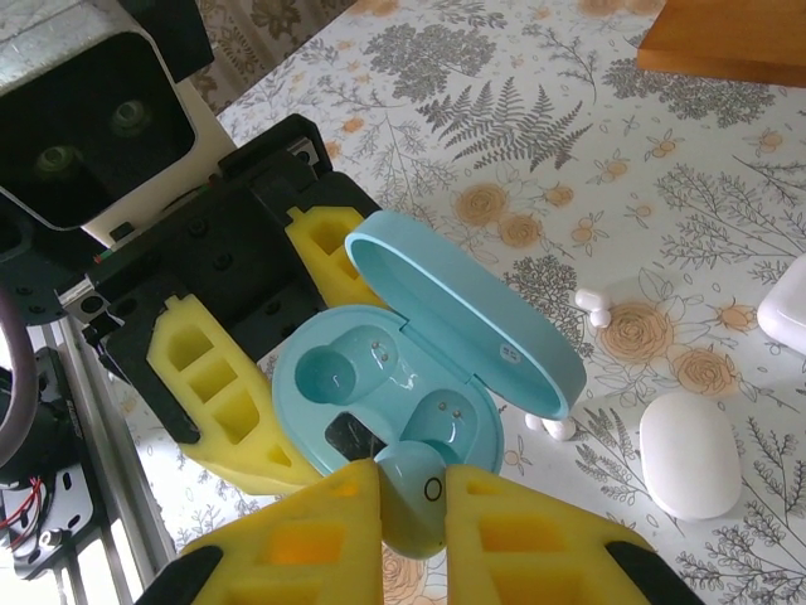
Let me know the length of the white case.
2.3 inches.
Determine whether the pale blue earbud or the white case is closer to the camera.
The pale blue earbud.
